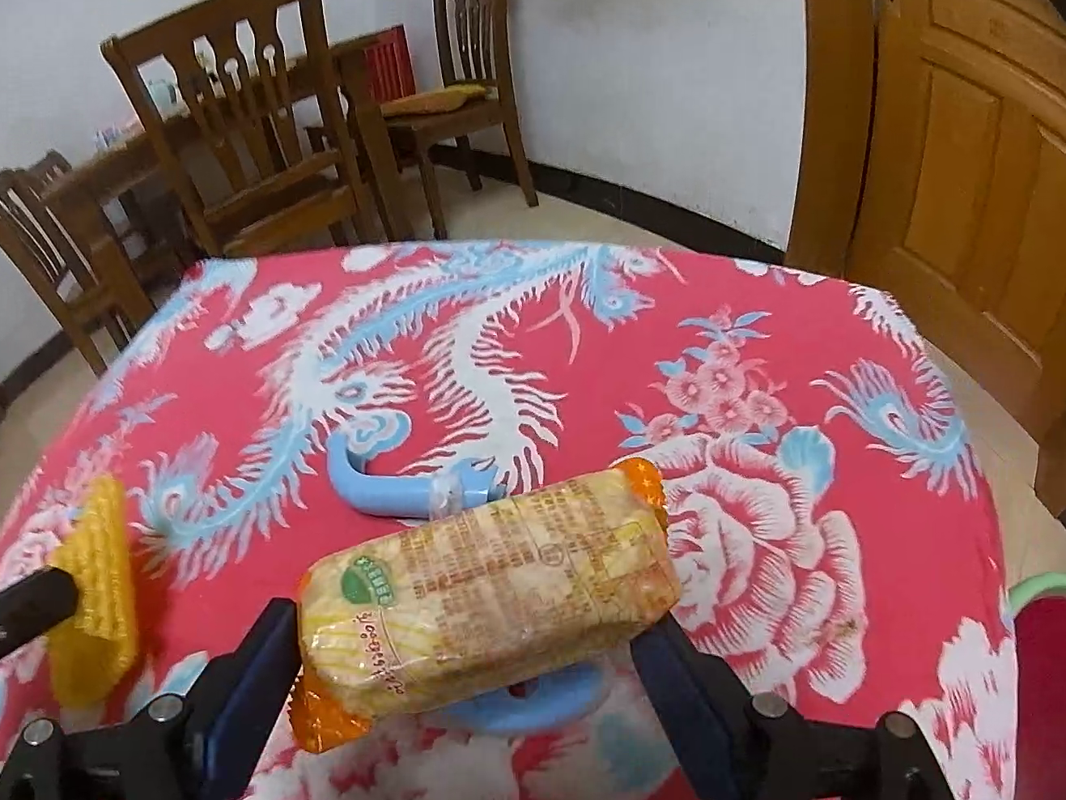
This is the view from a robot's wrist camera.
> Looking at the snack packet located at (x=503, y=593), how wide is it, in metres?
Approx. 0.041 metres.
